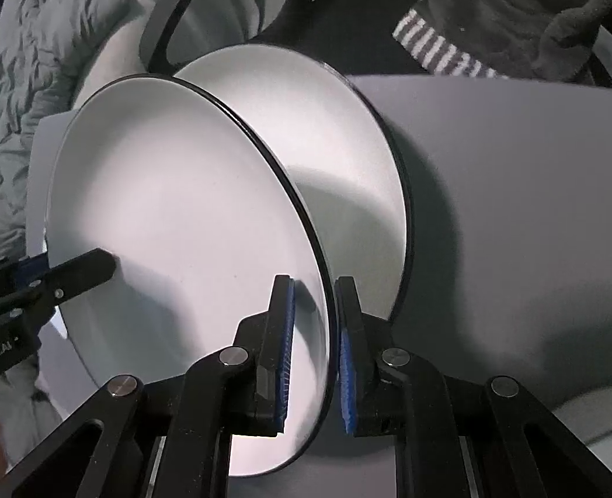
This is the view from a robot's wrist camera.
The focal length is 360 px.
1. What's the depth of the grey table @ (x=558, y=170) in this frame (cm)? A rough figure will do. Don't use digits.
Thirteen centimetres.
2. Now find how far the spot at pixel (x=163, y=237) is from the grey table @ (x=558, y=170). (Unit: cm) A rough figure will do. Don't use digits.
Nineteen centimetres.
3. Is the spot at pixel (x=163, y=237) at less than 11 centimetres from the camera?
No.
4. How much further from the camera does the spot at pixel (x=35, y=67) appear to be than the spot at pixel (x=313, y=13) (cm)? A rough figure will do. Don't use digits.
Twenty centimetres.
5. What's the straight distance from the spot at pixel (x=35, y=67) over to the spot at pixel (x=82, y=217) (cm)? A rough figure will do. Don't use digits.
Seventy-eight centimetres.
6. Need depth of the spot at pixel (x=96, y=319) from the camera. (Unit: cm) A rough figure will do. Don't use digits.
Eighteen centimetres.
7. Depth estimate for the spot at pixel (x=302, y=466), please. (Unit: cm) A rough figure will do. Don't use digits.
Twenty-one centimetres.
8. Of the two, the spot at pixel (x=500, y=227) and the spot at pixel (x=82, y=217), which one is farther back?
The spot at pixel (x=82, y=217).
